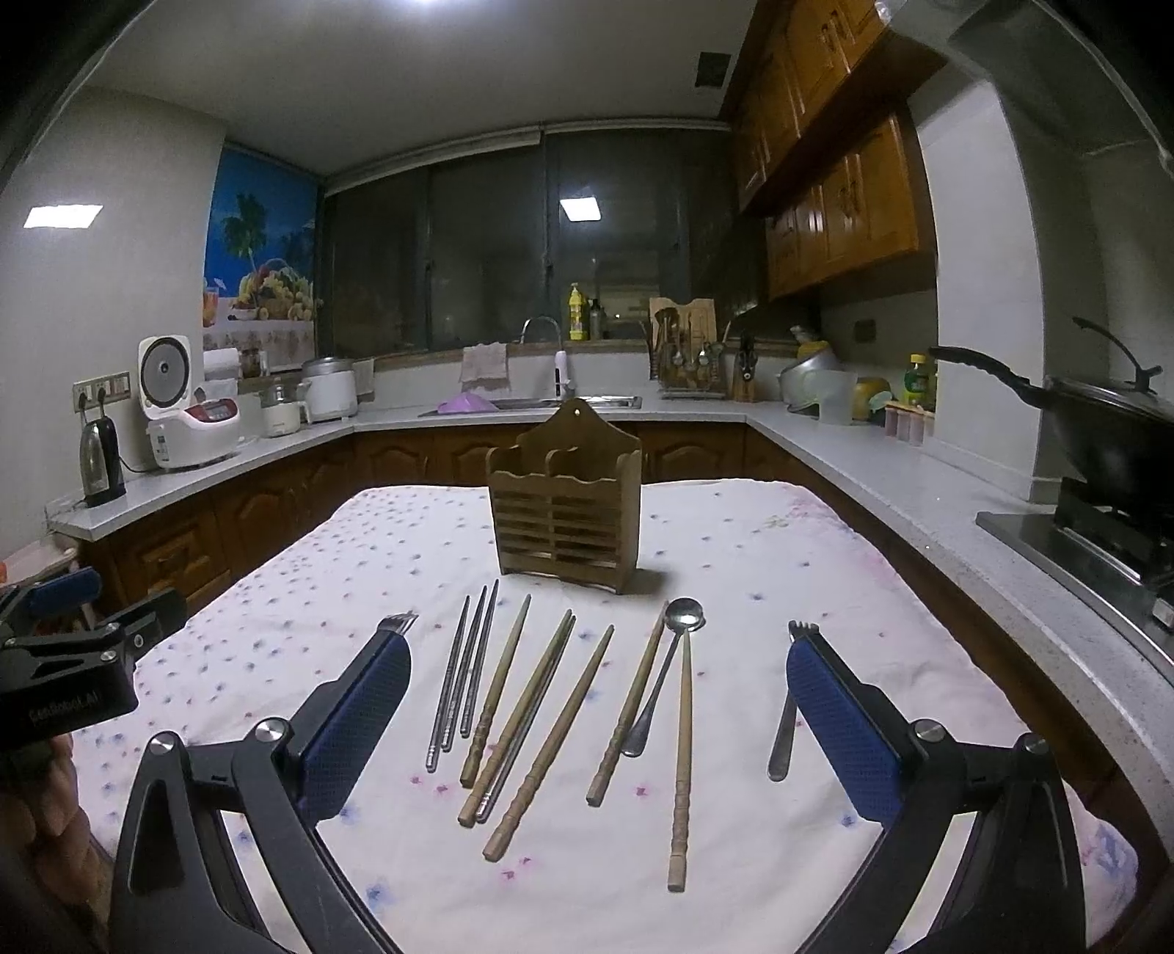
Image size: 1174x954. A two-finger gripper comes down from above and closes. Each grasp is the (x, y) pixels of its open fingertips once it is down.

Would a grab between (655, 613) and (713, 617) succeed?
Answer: Yes

